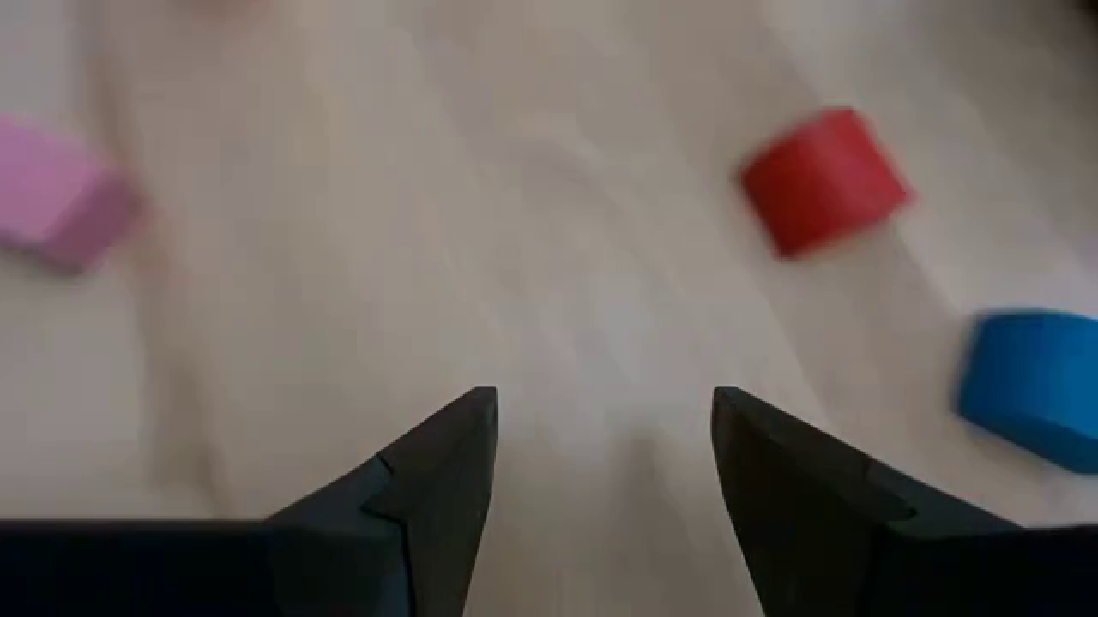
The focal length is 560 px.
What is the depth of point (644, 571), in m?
0.125
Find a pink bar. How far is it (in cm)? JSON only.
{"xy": [62, 189], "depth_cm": 12.4}
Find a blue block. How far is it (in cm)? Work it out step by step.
Location: (1030, 386)
Edge pixels: (1025, 311), (1025, 449)
Apparent size = 449 - 311 = 138 px
Physical size ≈ 3.5 cm
Depth = focal length · physical size / apparent size = 560 · 3.5 / 138 = 14.2 cm
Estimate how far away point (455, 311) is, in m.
0.139
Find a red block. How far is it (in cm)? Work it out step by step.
Location: (824, 180)
Edge pixels: (791, 129), (852, 236)
Apparent size = √((852 - 791)² + (236 - 129)²) = 123 px
Physical size ≈ 3.2 cm
Depth = focal length · physical size / apparent size = 560 · 3.2 / 123 = 14.6 cm
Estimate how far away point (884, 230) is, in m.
0.157
